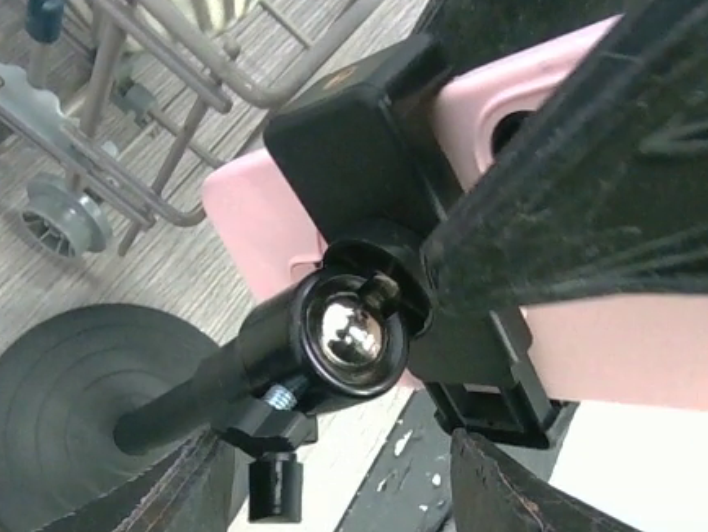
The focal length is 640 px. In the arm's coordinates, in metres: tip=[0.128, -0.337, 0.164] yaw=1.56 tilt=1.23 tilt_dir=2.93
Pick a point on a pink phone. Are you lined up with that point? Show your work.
Pink phone: pixel (664, 361)
Going straight down, the gripper lands at: (171, 493)
Error right in the image ≈ 0.028 m
Error up in the image ≈ 0.006 m
Image right, in the arm's axes = (cos(yaw), sin(yaw)) = (cos(1.56), sin(1.56)) = (0.011, 1.000)
Image up, in the arm's axes = (-sin(yaw), cos(yaw)) = (-1.000, 0.011)
Move = error right · image right + error up · image up = 0.028 · (0.011, 1.000) + 0.006 · (-1.000, 0.011) = (-0.006, 0.028) m
Goal = tip + move = (0.128, -0.337) + (-0.006, 0.028) = (0.122, -0.309) m
Length of the move = √((-0.006)² + 0.028²) = 0.029 m
Lined up (within 0.02 m)? 0.029 ≥ 0.02, so no
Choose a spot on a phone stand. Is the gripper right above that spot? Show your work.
Phone stand: pixel (61, 418)
Going straight down, the gripper lands at: (171, 493)
Error right in the image ≈ -0.047 m
Error up in the image ≈ 0.025 m
Image right, in the arm's axes = (cos(yaw), sin(yaw)) = (cos(1.56), sin(1.56)) = (0.011, 1.000)
Image up, in the arm's axes = (-sin(yaw), cos(yaw)) = (-1.000, 0.011)
Move = error right · image right + error up · image up = -0.047 · (0.011, 1.000) + 0.025 · (-1.000, 0.011) = (-0.026, -0.047) m
Goal = tip + move = (0.128, -0.337) + (-0.026, -0.047) = (0.102, -0.384) m
Length of the move = √((-0.026)² + (-0.047)²) = 0.054 m
Lined up (within 0.02 m)? 0.054 ≥ 0.02, so no
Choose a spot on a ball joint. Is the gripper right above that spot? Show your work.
Ball joint: pixel (354, 336)
Going straight down, the gripper lands at: (171, 493)
Error right in the image ≈ -0.017 m, ignoring height (the point only appears right of the landing spot because of the viewpoint)
Error up in the image ≈ 0.012 m
Image right, in the arm's axes = (cos(yaw), sin(yaw)) = (cos(1.56), sin(1.56)) = (0.011, 1.000)
Image up, in the arm's axes = (-sin(yaw), cos(yaw)) = (-1.000, 0.011)
Move = error right · image right + error up · image up = -0.017 · (0.011, 1.000) + 0.012 · (-1.000, 0.011) = (-0.012, -0.017) m
Goal = tip + move = (0.128, -0.337) + (-0.012, -0.017) = (0.116, -0.354) m
Length of the move = √((-0.012)² + (-0.017)²) = 0.021 m
Lined up (within 0.02 m)? 0.021 ≥ 0.02, so no
